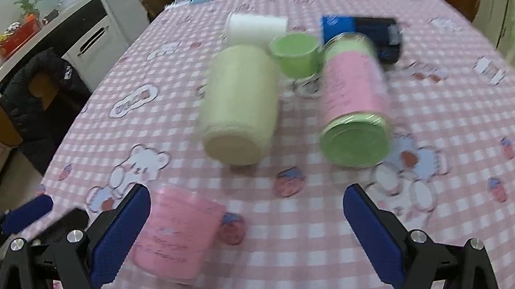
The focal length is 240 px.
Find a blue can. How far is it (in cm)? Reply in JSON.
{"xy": [362, 33], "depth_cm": 26.1}
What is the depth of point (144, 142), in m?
0.293
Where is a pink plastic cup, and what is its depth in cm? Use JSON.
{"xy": [178, 233], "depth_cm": 14.7}
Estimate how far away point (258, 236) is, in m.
0.185
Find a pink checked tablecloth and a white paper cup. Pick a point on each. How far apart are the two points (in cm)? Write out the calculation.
Pink checked tablecloth: pixel (325, 239), depth ≈ 16.9 cm
White paper cup: pixel (254, 29), depth ≈ 33.1 cm
Offset across the image ≈ 23.2 cm
Depth offset = 33.1 - 16.9 = 16.2 cm
Total distance = √(offset across the image² + depth offset²) = √(23.2² + 16.2²) = 28.3 cm
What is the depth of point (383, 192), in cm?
18.1
